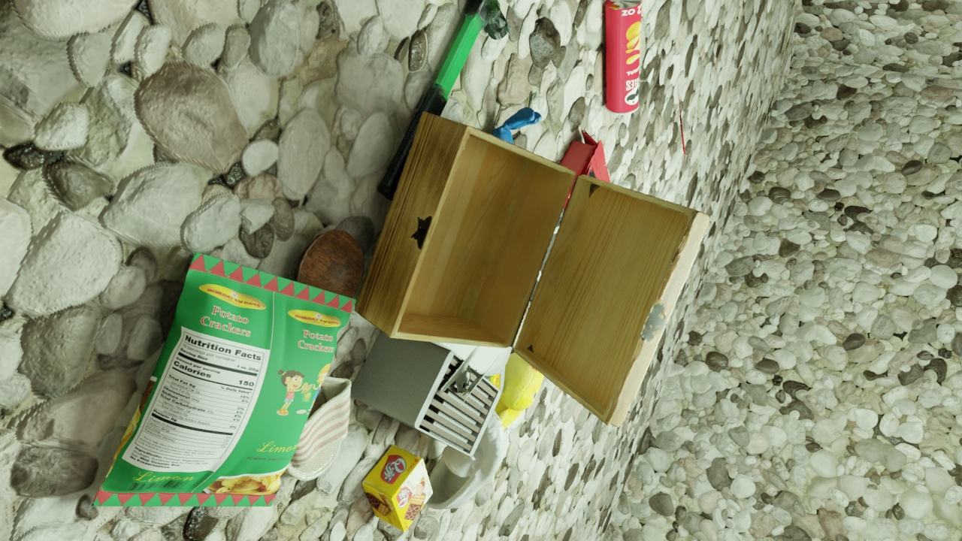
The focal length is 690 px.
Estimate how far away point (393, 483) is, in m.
1.070
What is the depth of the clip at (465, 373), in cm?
97.7
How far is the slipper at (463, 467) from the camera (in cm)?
119.7
